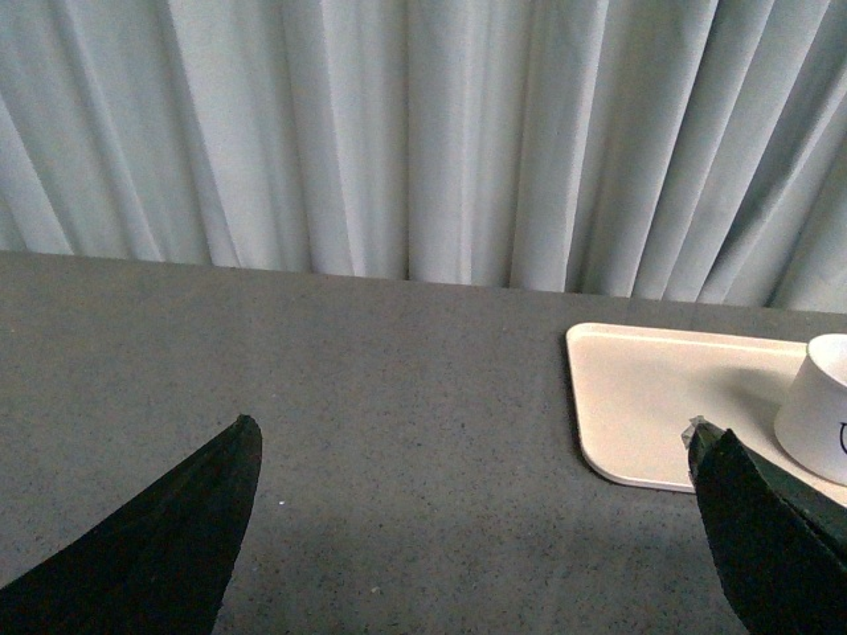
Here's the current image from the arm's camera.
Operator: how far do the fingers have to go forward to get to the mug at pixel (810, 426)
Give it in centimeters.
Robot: About 21.5 centimeters along the axis.
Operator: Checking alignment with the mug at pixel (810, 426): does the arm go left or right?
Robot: Right, as far as I can tell.
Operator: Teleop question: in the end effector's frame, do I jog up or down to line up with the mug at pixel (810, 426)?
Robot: It's down in the gripper's frame.
